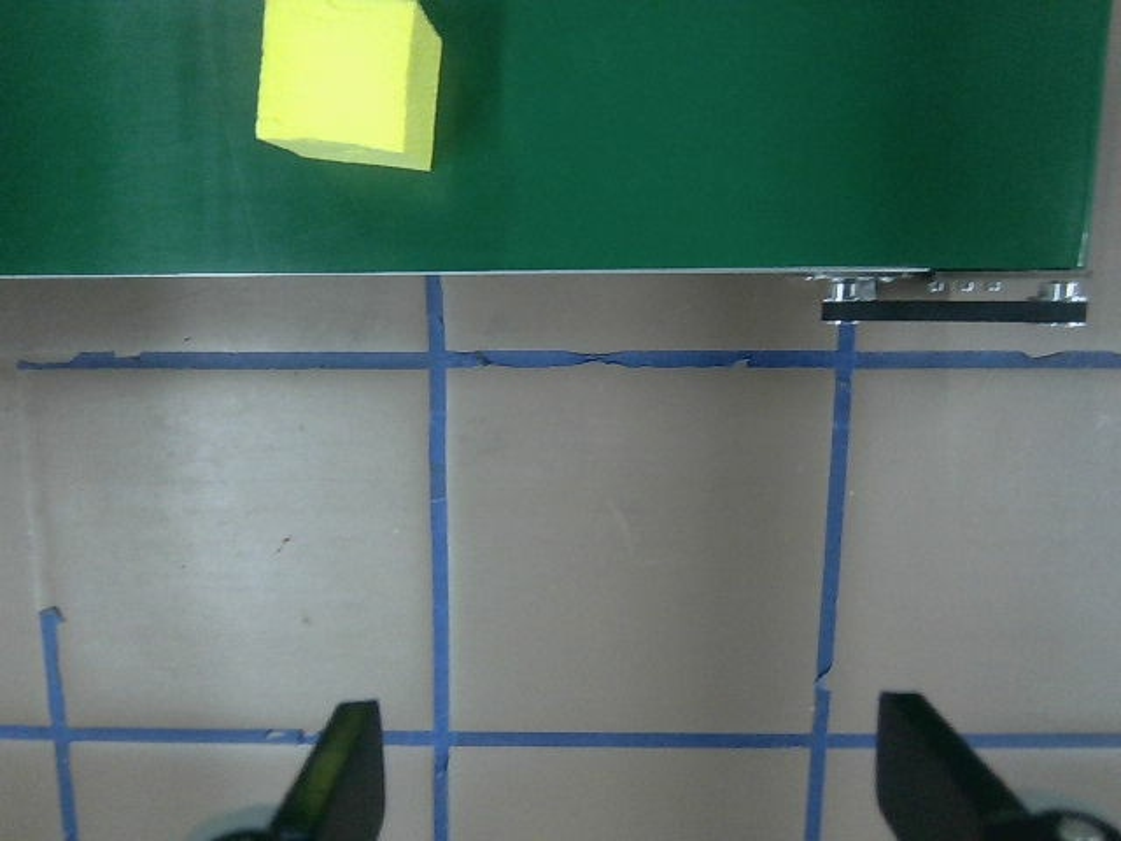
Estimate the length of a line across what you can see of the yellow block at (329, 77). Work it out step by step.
Physical size ≈ 7.6 cm
Endpoints: (262, 72), (436, 86)
Size in pixels = √((436 − 262)² + (86 − 72)²) = 175 px
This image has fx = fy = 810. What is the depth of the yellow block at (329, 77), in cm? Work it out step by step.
Depth = focal length × physical size / size in pixels = 810 × 7.6 / 175 = 35.2 cm
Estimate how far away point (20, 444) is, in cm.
49.0
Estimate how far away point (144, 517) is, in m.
0.497
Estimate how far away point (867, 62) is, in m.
0.383
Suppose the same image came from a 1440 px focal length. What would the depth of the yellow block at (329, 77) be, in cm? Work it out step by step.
Depth = focal length × physical size / size in pixels = 1440 × 7.6 / 175 = 62.5 cm
